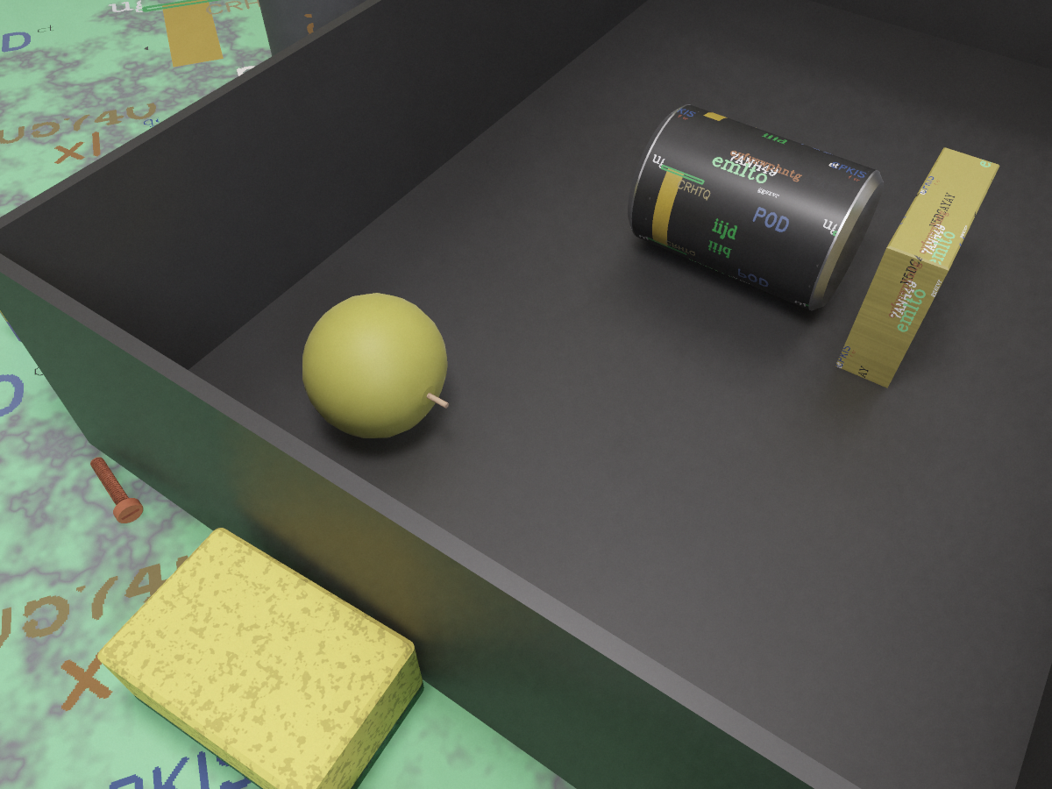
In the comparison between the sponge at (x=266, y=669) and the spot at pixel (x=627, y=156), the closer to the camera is the sponge at (x=266, y=669).
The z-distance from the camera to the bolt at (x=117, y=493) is 14.4 in.
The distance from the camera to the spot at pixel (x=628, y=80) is 23.2 in.
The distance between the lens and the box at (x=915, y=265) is 14.1 in.
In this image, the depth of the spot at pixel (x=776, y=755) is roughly 7.5 in.
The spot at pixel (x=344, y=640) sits 11.4 in from the camera.
